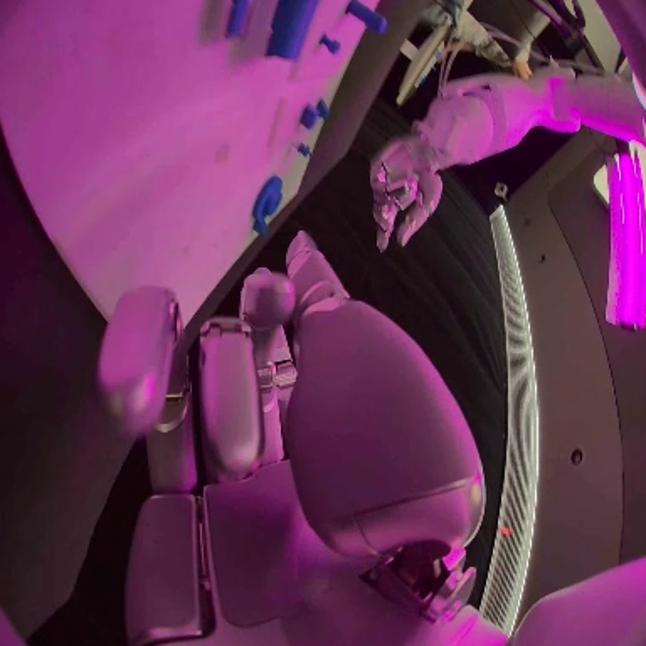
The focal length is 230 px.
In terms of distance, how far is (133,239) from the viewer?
4.76 inches

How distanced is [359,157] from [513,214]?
219.6cm

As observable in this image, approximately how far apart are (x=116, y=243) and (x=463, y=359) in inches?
60.48

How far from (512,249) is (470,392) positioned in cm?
177.3

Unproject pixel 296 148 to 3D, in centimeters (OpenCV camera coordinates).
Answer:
(-4.0, -21.8, 31.7)

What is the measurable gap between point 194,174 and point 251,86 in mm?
73

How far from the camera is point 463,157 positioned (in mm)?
285

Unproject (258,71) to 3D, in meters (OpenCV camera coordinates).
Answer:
(-0.050, -0.158, 0.134)

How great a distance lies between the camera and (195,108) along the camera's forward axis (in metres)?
0.107

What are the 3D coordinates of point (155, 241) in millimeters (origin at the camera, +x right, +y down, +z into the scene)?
(-130, -51, 145)

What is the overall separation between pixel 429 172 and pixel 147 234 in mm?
390

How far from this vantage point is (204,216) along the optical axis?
196mm

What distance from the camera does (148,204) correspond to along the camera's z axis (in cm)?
11.8

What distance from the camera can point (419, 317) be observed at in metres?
1.160

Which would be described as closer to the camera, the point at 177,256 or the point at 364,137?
the point at 177,256

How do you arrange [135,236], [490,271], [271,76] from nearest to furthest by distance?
[135,236], [271,76], [490,271]

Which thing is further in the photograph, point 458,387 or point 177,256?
point 458,387

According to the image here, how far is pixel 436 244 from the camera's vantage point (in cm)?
147.4

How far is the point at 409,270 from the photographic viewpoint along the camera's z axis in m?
1.233

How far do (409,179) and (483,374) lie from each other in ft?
4.809

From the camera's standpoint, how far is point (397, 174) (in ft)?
1.101

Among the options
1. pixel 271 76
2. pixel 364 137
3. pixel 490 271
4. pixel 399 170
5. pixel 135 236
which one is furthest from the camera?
pixel 490 271

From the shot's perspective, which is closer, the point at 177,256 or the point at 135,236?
the point at 135,236
